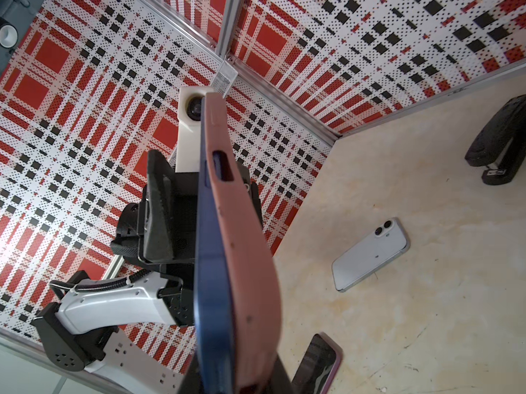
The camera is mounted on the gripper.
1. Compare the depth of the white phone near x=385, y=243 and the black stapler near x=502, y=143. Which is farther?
white phone
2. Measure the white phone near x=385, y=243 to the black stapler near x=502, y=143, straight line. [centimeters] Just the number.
18.4
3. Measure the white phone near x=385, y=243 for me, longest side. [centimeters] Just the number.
14.6
